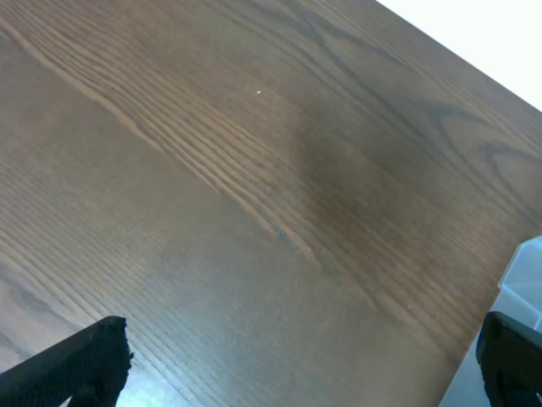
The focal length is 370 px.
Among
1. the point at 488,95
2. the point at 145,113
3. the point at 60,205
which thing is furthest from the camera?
the point at 488,95

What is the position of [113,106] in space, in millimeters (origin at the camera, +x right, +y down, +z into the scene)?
(-180, -111, 433)

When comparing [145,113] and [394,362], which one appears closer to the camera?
[394,362]

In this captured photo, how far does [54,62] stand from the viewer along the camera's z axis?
445mm

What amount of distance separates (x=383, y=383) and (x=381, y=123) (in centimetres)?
29.5

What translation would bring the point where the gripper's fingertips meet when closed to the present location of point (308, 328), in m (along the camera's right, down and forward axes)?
(0.034, 0.095, 0.282)

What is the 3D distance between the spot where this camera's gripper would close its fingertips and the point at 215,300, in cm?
29.9

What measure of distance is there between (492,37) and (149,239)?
480 millimetres

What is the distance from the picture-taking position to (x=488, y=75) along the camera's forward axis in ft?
1.567

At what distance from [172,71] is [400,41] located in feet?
0.987

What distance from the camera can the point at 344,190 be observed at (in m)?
0.420

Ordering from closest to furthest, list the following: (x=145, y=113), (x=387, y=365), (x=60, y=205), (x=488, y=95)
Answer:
(x=387, y=365) < (x=60, y=205) < (x=145, y=113) < (x=488, y=95)

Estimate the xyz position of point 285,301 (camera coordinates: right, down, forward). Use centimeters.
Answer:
(1.5, 10.2, 38.3)

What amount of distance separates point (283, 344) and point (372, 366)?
3.70 inches

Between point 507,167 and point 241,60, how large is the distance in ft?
1.183

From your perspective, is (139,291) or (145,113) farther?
(145,113)

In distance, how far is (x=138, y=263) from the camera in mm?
387

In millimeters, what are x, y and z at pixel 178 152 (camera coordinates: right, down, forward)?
(-103, -58, 422)

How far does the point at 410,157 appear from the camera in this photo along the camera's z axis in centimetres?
43.6

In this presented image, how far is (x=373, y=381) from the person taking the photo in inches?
14.41

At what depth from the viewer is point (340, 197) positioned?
417 millimetres

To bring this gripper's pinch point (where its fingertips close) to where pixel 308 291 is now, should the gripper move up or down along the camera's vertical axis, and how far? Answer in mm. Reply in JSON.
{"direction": "down", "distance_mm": 59}

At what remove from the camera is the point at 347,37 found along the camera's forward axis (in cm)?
47.9

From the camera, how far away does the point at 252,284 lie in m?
0.387

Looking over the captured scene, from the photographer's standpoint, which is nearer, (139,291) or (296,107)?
(139,291)

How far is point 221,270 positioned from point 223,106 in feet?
0.631

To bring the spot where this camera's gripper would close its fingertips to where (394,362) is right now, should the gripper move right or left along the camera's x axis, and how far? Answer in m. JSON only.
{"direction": "right", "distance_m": 0.123}
